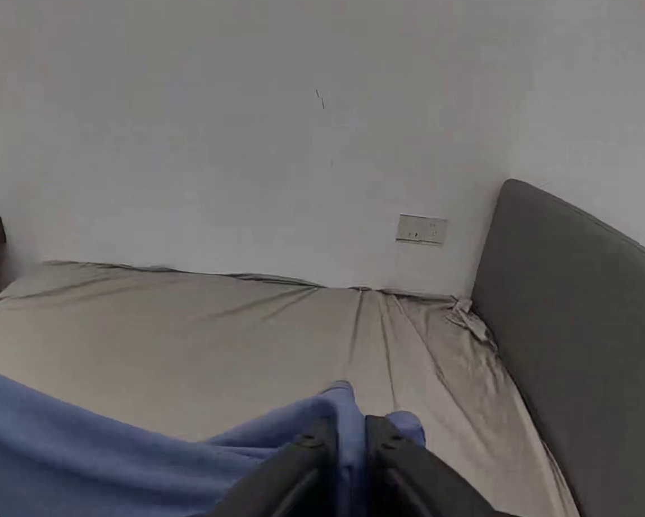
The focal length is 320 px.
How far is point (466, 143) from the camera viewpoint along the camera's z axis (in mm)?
952

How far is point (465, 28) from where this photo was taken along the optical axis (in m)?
0.79

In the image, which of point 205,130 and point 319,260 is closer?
point 205,130

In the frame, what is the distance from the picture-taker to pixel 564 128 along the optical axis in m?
0.79

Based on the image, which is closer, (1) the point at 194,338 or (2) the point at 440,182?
(1) the point at 194,338

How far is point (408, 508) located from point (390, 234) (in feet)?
3.56

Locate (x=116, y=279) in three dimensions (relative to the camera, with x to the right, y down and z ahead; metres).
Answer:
(-0.816, 0.063, 1.100)

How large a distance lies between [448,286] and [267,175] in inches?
31.25

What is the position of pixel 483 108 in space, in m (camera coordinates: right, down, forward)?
(0.514, -0.507, 0.895)

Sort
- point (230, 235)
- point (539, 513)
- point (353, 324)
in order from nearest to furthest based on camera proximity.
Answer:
point (539, 513) < point (353, 324) < point (230, 235)

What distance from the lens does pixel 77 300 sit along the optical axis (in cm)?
94.9

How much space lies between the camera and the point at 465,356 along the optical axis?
86.5 centimetres

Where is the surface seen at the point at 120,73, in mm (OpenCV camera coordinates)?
(-718, -662, 876)

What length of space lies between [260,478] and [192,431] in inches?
25.97

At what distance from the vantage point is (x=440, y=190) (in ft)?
3.38

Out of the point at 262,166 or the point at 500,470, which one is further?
the point at 262,166

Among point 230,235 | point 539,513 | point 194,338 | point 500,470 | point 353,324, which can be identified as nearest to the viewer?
point 539,513

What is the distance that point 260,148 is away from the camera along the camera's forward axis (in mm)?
997

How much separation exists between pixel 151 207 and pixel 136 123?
316 mm

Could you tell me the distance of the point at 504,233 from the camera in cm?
93.9

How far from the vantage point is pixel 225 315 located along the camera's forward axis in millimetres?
973

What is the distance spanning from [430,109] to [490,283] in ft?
2.02

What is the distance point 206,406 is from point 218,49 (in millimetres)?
1022
